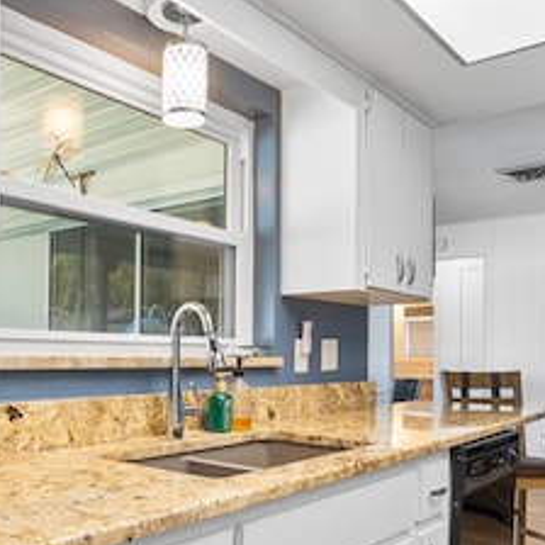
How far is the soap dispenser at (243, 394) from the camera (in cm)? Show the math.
Opposite edges: (242, 356), (242, 432)
Physical size ~ 24.1 cm
Apparent size = 432 - 356 = 76 px
Focal length ~ 670 px
Depth = focal length * physical size / apparent size = 670 * 24.1 / 76 = 212.5 cm
